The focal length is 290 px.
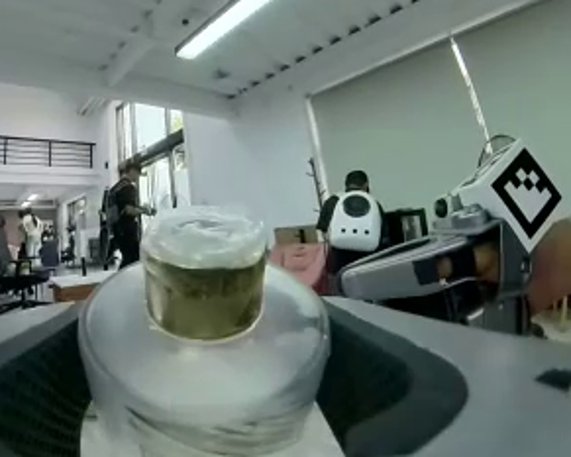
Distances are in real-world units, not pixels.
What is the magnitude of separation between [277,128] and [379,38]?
1666 mm

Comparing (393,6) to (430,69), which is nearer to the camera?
(393,6)

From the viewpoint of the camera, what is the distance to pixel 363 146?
343.9 cm

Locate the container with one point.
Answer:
[205, 365]

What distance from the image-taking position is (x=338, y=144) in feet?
11.762

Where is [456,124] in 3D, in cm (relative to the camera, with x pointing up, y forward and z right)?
(96.5, 288.4, 179.2)

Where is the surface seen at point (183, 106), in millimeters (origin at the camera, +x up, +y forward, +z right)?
(1519, 3351, -1245)

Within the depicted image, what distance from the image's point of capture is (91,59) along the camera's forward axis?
7.196 ft

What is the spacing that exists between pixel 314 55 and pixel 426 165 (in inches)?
70.80

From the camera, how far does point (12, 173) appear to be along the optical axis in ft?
13.288

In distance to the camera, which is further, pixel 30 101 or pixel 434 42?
pixel 30 101

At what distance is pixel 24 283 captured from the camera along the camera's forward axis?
236.3cm

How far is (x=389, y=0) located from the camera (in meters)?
2.407

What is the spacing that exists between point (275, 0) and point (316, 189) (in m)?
2.029

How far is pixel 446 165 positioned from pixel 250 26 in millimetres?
2424

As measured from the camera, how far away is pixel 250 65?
3.193 m

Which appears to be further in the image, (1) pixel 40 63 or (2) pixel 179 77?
(2) pixel 179 77

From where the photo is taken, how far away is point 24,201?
4.698 m
